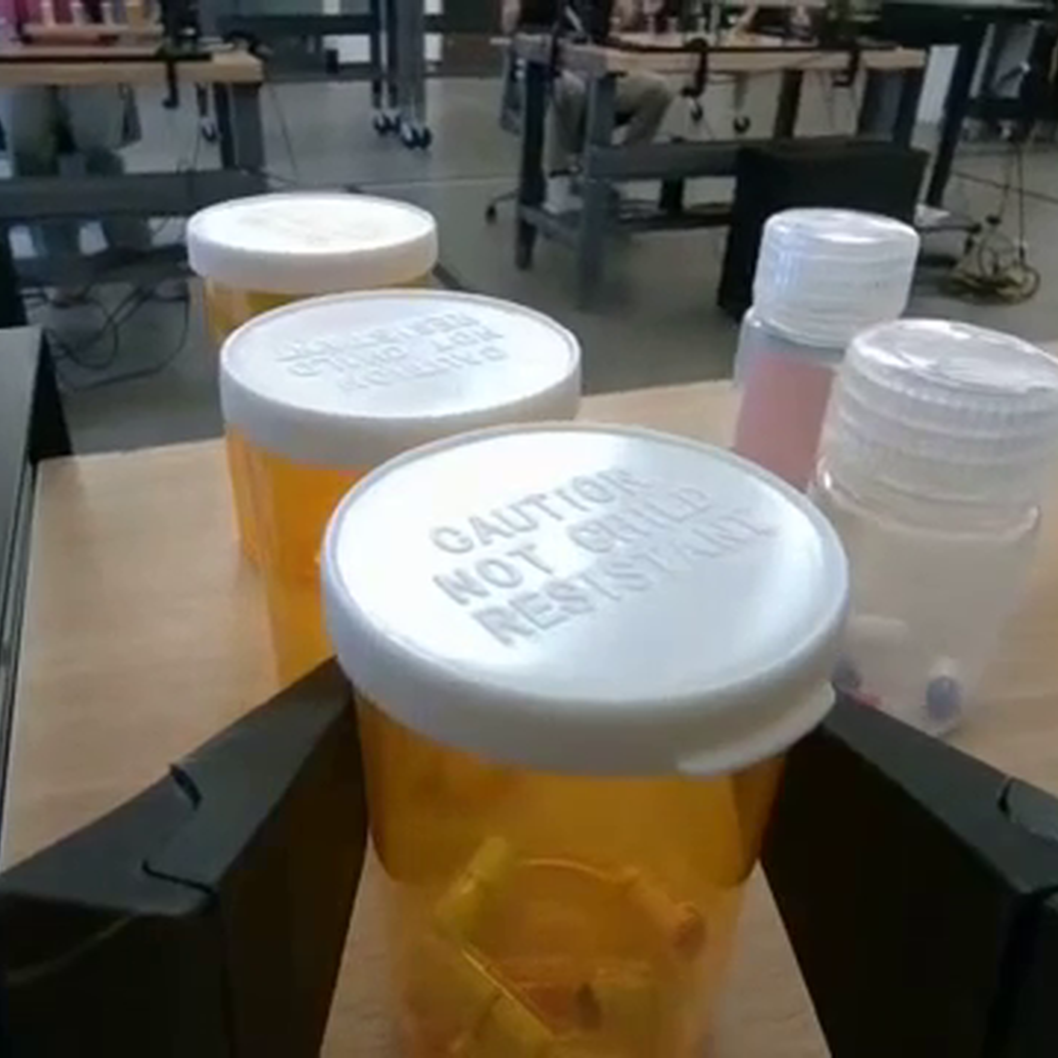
Any idea how wide the white embossed cap is?
[A] 4 cm
[B] 9 cm
[C] 2 cm
-> [A] 4 cm
